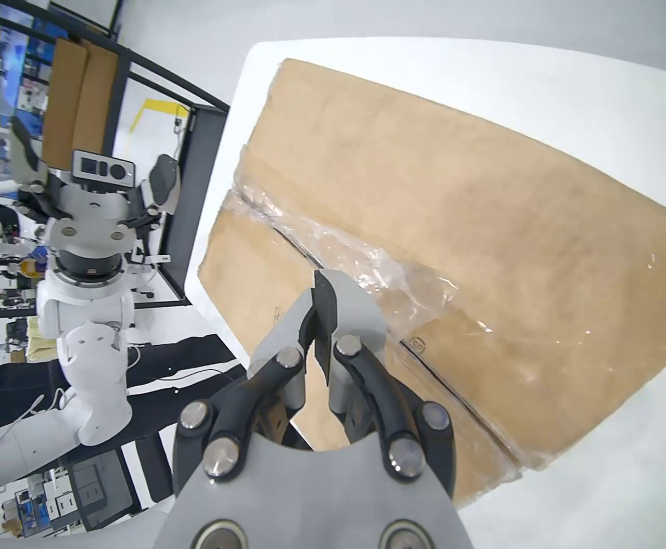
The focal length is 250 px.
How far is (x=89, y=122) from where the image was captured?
60.1 centimetres

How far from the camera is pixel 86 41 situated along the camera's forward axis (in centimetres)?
53.1

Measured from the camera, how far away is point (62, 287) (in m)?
0.273

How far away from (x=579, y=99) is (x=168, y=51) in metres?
3.099

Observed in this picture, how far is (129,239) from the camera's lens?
267 millimetres

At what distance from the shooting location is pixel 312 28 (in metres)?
1.142

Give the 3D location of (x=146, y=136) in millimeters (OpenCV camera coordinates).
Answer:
(-1637, -1333, 2244)

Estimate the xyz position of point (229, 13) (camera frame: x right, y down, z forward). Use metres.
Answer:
(-0.631, -1.811, 1.546)

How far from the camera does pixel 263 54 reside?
18.82 inches

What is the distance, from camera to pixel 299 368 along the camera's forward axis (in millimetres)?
86

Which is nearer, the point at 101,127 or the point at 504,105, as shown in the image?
the point at 504,105

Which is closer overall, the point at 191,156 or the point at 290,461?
the point at 290,461

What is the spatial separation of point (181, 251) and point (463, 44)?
1.096 m

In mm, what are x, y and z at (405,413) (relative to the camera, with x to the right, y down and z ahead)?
(22, 36, 70)

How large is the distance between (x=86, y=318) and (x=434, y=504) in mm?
419

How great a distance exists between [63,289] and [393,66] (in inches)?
19.19

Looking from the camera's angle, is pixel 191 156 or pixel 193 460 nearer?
pixel 193 460

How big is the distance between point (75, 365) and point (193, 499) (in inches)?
17.14

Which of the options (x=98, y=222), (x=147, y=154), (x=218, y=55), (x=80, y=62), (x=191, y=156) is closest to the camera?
(x=98, y=222)

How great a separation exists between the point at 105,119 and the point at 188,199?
16.59 inches

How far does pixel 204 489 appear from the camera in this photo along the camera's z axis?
0.056 meters

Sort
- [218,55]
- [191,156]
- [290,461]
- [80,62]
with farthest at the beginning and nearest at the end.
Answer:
[218,55] > [191,156] > [80,62] > [290,461]

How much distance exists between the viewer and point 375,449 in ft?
0.209
